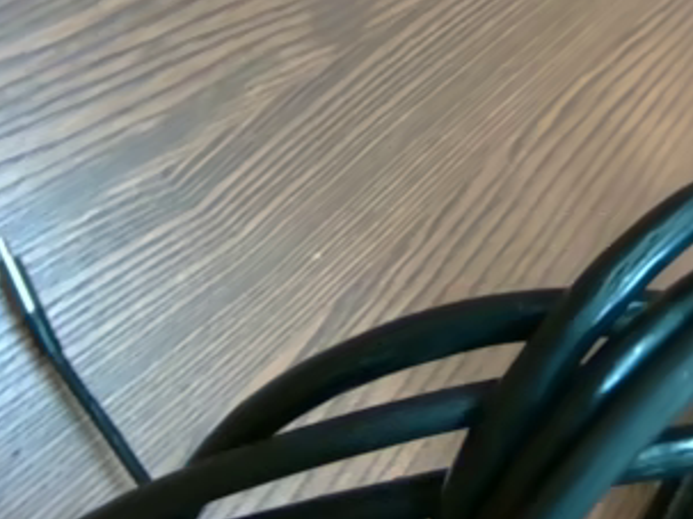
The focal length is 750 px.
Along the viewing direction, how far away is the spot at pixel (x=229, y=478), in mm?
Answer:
~92mm.
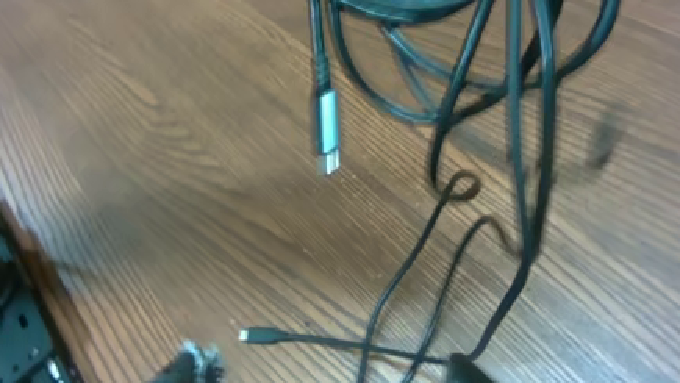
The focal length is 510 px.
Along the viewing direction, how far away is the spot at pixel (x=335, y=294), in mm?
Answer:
~407mm.
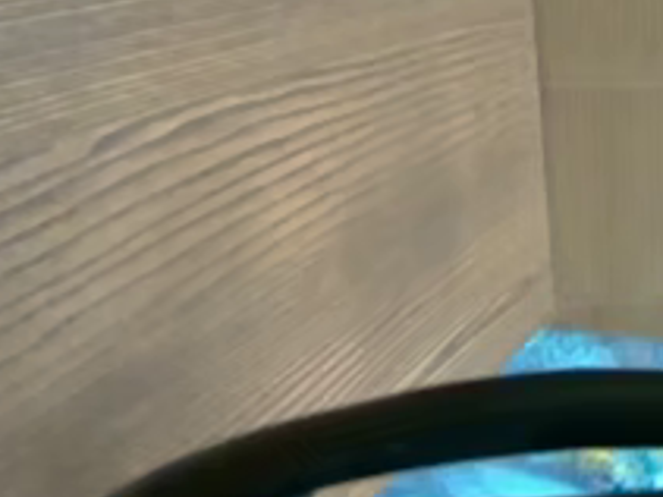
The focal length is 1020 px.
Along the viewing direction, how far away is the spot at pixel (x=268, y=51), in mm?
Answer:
~525mm.
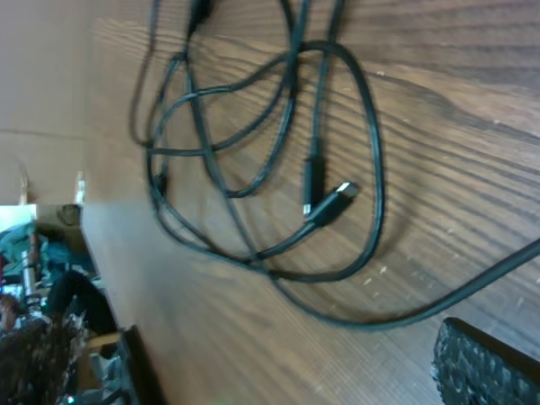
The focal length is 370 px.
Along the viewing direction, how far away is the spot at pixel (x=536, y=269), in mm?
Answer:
~120mm.
